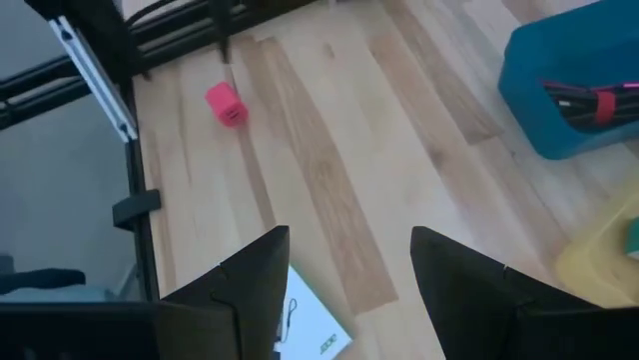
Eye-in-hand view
Euclidean distance to the red block from fingertips: 314 mm
